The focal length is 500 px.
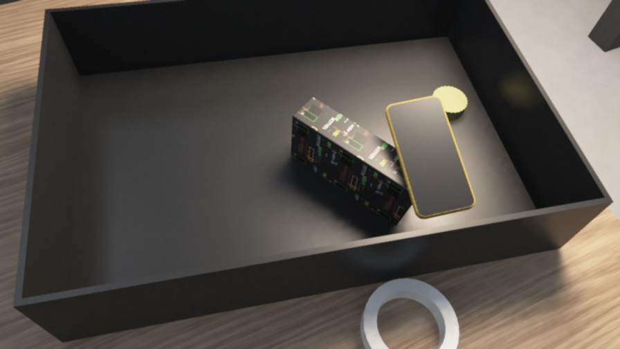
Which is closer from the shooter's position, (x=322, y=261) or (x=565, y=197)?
(x=322, y=261)

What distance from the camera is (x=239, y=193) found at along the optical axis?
25.47 inches

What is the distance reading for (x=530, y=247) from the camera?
0.603 metres

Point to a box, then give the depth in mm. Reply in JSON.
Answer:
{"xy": [351, 159], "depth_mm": 595}

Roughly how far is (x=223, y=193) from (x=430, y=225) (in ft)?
0.885

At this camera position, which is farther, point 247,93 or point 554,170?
point 247,93

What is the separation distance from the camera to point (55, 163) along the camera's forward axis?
1.897 feet

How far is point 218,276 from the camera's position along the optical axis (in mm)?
476

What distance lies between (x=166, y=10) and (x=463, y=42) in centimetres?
45.1

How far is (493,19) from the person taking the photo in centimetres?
69.4

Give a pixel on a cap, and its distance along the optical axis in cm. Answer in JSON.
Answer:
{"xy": [452, 101], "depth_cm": 73.1}

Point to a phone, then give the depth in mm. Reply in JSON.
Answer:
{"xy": [429, 158], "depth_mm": 566}

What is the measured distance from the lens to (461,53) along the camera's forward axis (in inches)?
31.27

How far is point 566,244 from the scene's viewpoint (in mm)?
637

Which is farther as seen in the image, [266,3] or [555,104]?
[555,104]

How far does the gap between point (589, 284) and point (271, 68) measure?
52.7 centimetres

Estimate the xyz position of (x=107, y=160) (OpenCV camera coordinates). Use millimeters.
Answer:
(-270, -19, 663)

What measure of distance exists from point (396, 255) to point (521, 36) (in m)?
1.588

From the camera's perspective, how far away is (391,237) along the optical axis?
0.495m

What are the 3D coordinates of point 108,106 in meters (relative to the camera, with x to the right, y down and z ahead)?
(-0.289, -0.098, 0.713)
